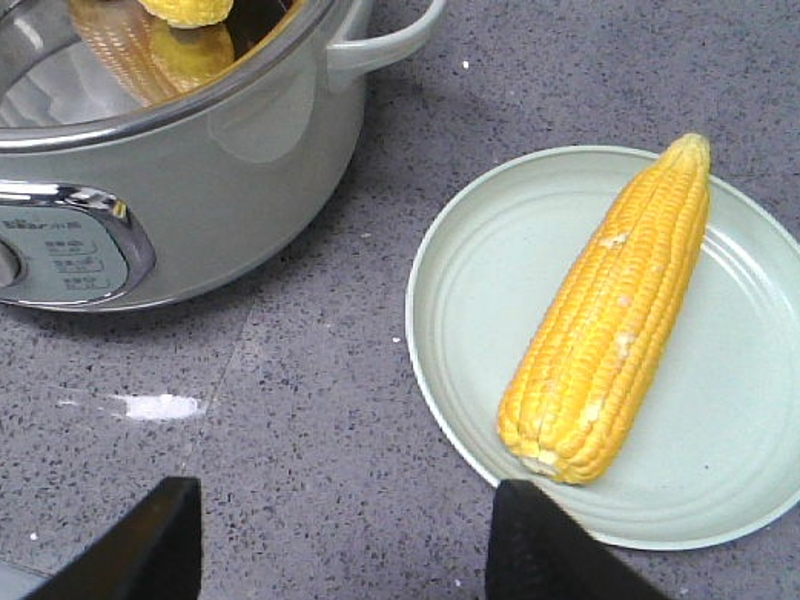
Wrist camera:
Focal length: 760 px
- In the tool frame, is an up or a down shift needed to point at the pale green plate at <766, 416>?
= down
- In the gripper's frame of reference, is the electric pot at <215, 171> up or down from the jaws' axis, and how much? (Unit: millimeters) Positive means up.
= +29
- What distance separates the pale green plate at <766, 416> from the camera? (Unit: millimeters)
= 346
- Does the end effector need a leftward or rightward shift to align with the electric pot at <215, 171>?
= left
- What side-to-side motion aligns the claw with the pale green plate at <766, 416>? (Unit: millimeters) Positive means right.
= +188
